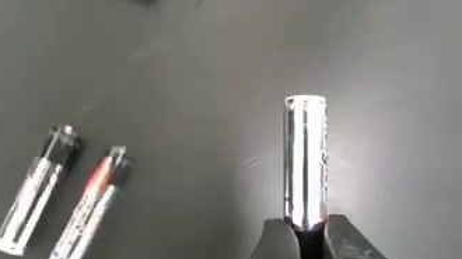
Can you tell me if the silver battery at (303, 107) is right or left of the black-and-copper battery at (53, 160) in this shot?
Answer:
right
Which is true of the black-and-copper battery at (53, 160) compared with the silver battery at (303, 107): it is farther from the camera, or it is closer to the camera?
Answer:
farther
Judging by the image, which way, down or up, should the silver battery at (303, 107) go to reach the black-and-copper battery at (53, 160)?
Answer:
down
